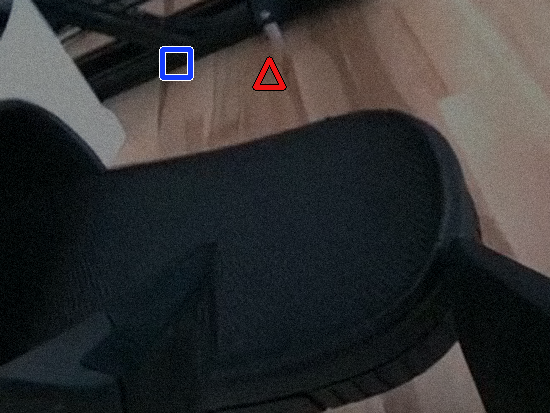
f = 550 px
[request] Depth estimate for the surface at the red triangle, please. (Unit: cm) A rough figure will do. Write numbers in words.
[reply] forty-seven centimetres
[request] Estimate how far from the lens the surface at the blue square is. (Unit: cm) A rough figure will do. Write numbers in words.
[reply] fifty-two centimetres
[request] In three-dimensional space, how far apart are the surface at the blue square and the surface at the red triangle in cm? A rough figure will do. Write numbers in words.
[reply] eleven centimetres
